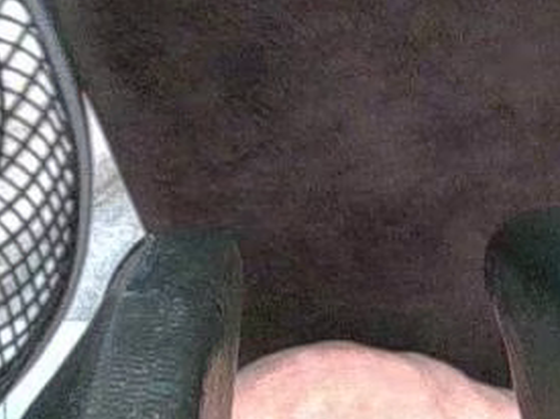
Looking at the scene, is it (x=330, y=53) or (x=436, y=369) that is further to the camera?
(x=436, y=369)

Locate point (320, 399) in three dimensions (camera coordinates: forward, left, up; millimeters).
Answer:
(256, -13, -59)

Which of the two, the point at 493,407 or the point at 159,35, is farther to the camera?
the point at 493,407

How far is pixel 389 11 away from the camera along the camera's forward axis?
0.197 m

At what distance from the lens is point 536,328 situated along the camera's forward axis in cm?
8.5

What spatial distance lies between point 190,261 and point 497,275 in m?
0.041

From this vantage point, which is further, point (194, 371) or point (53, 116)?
point (53, 116)

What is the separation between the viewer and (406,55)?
207 millimetres

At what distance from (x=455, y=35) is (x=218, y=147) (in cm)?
7.3

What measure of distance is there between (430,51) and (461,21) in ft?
0.037

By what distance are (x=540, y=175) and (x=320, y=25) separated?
8.4cm

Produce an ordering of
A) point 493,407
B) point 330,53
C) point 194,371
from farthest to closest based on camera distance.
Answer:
1. point 493,407
2. point 330,53
3. point 194,371

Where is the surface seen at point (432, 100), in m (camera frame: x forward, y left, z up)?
(0.218, -0.040, 0.029)

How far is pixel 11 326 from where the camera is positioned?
0.877ft

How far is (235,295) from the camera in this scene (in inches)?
3.33

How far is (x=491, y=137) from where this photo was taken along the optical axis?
22.7cm

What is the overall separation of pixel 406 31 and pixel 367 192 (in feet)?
0.187

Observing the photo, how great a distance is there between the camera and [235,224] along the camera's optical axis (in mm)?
259

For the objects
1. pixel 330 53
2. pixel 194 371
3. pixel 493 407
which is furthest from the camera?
pixel 493 407

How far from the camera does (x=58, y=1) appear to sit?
212 millimetres

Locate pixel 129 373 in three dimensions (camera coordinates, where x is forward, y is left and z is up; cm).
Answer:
(6.4, 1.2, -1.3)

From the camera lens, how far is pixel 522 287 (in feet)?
0.297

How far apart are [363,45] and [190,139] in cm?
5.9
